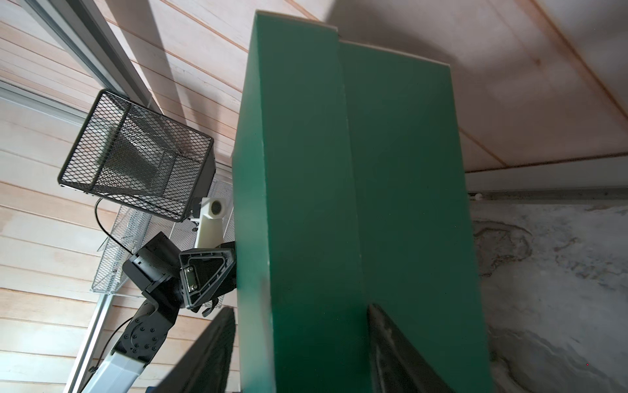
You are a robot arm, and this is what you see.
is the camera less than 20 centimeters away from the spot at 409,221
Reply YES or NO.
YES

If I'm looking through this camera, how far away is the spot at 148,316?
roughly 32.5 centimeters

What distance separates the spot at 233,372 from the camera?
roughly 58.2 centimeters

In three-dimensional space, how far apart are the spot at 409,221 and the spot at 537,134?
roughly 16.0 centimeters

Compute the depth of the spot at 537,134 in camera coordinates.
roughly 17.2 centimeters

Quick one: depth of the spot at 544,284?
roughly 15.6 centimeters

